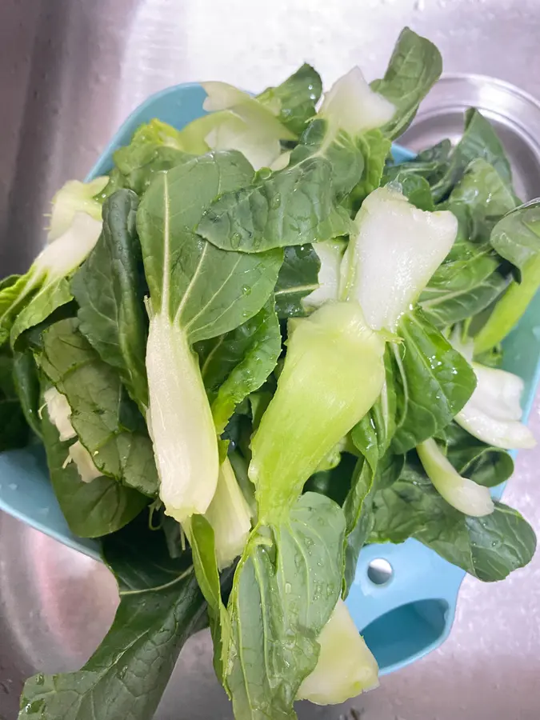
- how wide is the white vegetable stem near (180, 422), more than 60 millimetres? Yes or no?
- No
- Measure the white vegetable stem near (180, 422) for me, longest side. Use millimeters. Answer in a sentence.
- That's around 94 millimetres.
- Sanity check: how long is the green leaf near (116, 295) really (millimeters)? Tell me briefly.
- Around 103 millimetres, longest side.
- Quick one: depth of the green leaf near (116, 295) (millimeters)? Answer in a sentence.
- It's roughly 438 millimetres from the lens.
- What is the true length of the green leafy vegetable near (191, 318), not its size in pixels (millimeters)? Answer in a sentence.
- It's about 169 millimetres long.
